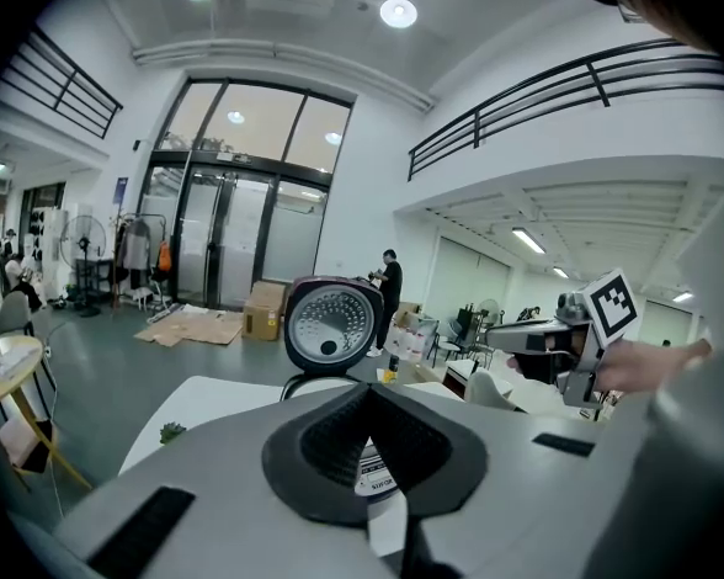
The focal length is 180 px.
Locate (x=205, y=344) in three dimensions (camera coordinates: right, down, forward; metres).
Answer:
(-1.888, 0.649, 1.815)

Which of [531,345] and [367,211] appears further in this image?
[367,211]

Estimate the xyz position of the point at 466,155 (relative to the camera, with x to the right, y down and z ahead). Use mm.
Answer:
(1182, -1548, 1701)

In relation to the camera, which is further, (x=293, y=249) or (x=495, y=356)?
(x=495, y=356)

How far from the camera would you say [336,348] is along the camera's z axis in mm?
514

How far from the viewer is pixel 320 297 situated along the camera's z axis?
45.4cm

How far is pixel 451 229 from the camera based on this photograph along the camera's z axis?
3726mm

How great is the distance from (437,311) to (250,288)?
3767 millimetres

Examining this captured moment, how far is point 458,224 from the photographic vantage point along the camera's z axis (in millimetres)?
3700

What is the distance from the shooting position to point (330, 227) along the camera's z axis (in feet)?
9.78

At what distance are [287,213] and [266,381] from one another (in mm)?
2592

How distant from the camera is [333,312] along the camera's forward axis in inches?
18.95

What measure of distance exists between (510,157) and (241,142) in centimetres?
379.1

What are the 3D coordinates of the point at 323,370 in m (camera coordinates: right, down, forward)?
(-0.110, 0.227, 0.495)

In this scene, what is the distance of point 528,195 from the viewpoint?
1.70 m

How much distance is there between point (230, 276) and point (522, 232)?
4635 millimetres

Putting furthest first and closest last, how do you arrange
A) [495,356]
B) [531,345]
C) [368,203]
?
[495,356] > [368,203] > [531,345]

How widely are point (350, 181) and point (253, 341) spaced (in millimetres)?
2903

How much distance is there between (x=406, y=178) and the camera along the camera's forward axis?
3.17 metres

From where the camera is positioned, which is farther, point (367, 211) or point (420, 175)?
point (367, 211)

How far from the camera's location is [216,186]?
2400 millimetres

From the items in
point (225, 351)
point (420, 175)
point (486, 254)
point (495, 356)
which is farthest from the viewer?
point (486, 254)

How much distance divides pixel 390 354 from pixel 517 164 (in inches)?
109.92
